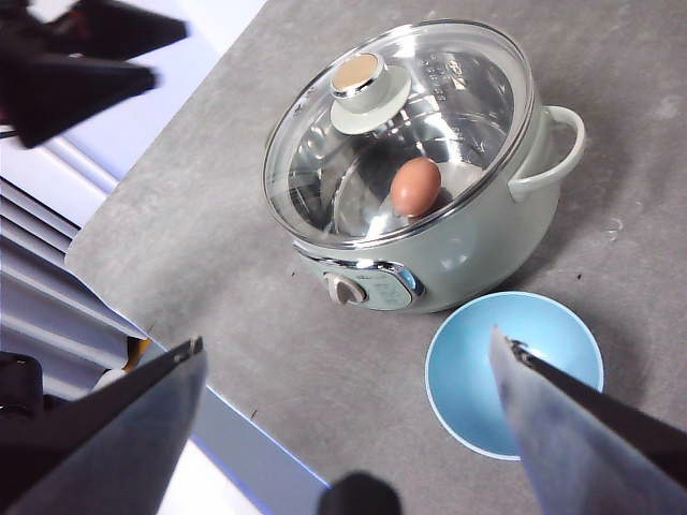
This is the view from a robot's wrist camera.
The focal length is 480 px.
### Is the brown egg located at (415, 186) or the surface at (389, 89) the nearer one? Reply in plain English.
Looks like the surface at (389, 89).

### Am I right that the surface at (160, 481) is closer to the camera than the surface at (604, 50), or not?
Yes

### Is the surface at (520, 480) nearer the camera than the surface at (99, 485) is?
No

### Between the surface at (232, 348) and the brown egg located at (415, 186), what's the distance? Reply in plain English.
Approximately 10.8in.

